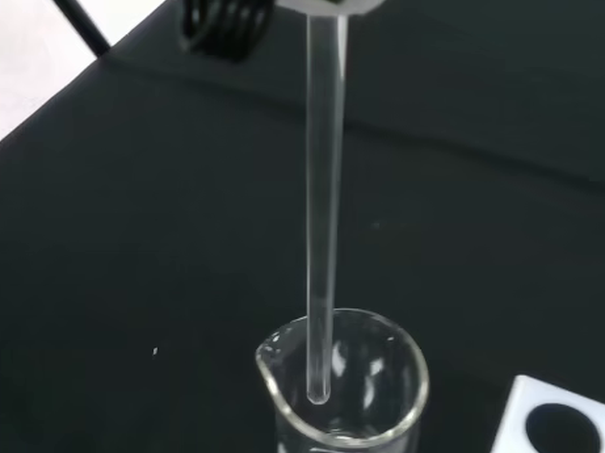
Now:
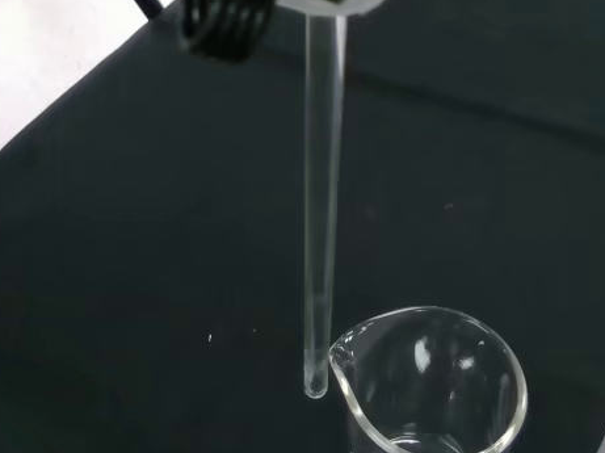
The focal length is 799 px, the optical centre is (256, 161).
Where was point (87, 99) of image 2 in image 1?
[38, 133]
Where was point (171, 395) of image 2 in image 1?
[118, 405]
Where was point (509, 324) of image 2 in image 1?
[428, 329]
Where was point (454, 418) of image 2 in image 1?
[370, 409]
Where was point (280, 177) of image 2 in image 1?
[220, 202]
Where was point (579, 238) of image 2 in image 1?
[491, 250]
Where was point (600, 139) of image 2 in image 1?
[511, 161]
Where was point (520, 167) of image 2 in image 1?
[439, 188]
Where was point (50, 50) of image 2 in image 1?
[4, 89]
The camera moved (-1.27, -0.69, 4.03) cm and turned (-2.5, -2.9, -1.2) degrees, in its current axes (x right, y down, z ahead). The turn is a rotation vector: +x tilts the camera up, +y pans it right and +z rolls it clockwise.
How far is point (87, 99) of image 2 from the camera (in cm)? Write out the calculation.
Same point in image 1: (38, 133)
Lens distortion: small
Corrected for the turn = (38, 133) rotated by (2.5, 2.9, 1.2) degrees = (81, 94)
Disparity in x = 81 - 87 = -6 px, too small to triangulate
Estimated depth ≈ 60.4 cm
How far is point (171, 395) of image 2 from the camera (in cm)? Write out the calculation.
Same point in image 1: (118, 405)
Lens distortion: small
Corrected for the turn = (118, 405) rotated by (2.5, 2.9, 1.2) degrees = (156, 363)
Disparity in y = 363 - 395 = -32 px
Pixels from centre = 363 - 161 = 202 px
Depth = (focal length · move down - pixels from centre · move ahead) / disparity = (799 · (-0.69) - 202 · 4.03) / (-32) = (-551.31 - 814.06) / (-32) = -1365.37 / (-32) = 42.7 cm
